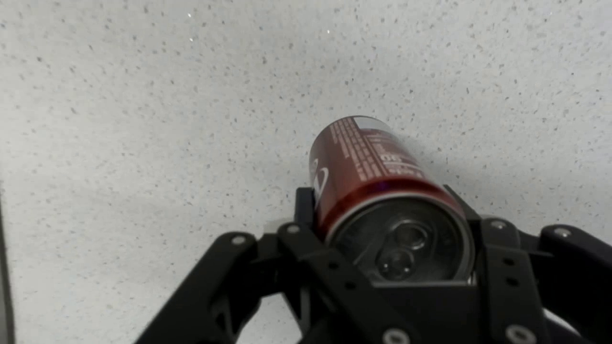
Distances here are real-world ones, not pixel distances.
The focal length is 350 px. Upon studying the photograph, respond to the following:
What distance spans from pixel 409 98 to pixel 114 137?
0.22 metres

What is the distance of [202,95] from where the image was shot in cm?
24.6

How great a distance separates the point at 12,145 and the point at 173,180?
11.9 centimetres

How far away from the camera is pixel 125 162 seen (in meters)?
0.27

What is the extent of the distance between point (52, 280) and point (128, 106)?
18.2 centimetres

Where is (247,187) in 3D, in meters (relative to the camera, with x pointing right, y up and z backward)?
(-0.048, -0.015, -0.273)

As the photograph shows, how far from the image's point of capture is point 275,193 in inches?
10.84

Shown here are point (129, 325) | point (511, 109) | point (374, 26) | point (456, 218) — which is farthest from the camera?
point (129, 325)

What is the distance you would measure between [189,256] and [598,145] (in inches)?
13.11

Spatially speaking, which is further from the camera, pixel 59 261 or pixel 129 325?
pixel 129 325

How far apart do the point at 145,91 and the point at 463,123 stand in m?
0.23

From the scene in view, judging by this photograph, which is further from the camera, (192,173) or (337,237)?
(192,173)

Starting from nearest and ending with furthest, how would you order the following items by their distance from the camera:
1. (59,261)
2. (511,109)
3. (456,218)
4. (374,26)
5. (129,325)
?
(456,218) → (374,26) → (511,109) → (59,261) → (129,325)

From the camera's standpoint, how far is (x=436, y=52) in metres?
0.23

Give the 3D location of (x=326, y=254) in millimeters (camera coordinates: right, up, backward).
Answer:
(5, -25, -100)

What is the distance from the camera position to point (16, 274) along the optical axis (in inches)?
12.01

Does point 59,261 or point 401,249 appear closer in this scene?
point 401,249

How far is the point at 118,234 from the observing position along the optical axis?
289 millimetres

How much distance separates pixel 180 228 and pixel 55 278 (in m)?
0.13

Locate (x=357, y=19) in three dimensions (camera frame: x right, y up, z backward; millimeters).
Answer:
(31, 97, -227)

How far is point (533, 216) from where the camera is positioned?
0.930ft

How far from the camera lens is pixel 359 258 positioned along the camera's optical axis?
0.444 ft

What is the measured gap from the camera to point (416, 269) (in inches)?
5.49
